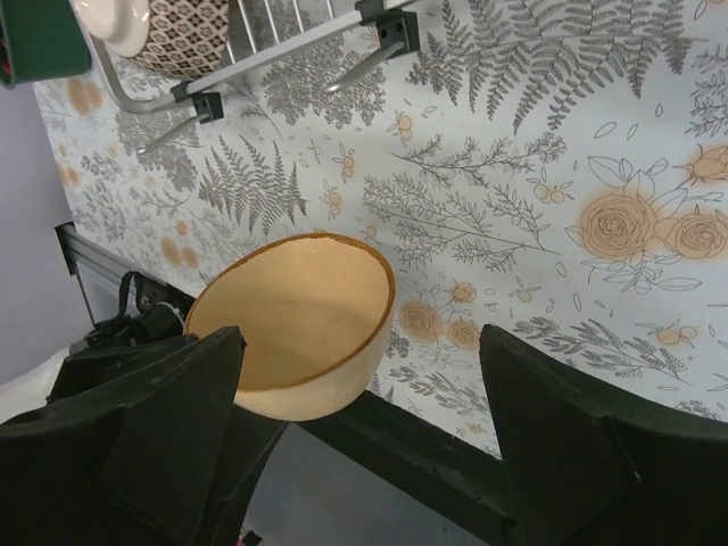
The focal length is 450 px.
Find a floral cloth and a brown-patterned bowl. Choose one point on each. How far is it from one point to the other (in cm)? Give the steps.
Floral cloth: at (531, 165), depth ≈ 27.9 cm
Brown-patterned bowl: at (175, 39), depth ≈ 29.8 cm
Offset in the image plane ≈ 24.9 cm
Depth offset = 29.8 - 27.9 = 1.9 cm
Straight-line distance = sqrt(offset in the image plane^2 + depth offset^2) = sqrt(24.9^2 + 1.9^2) = 25.0 cm
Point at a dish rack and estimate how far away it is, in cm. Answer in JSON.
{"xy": [398, 29], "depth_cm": 23.7}
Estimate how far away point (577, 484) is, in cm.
8.0
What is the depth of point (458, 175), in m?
0.309
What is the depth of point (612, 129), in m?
0.246
